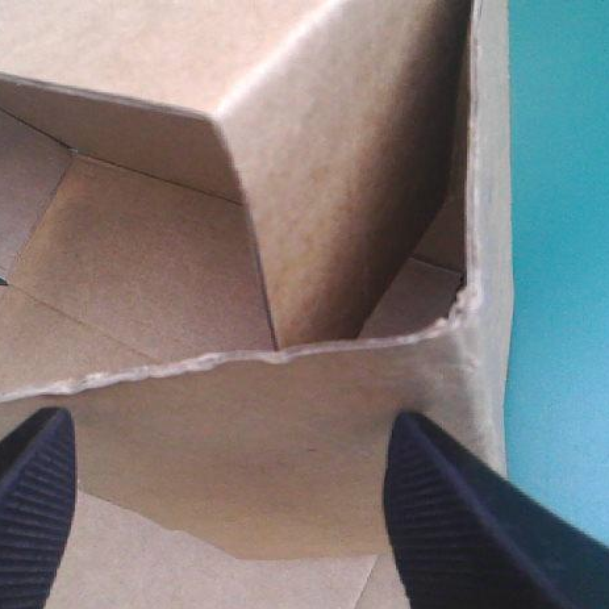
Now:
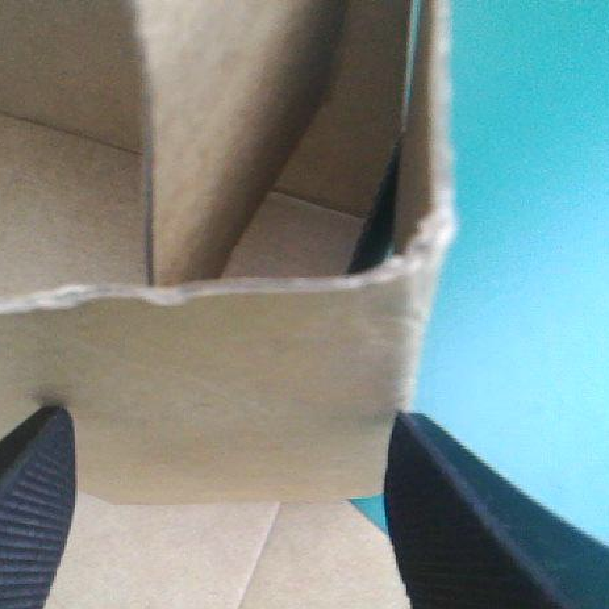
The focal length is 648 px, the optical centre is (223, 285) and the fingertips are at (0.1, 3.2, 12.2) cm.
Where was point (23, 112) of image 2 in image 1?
[167, 176]
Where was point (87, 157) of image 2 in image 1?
[219, 214]
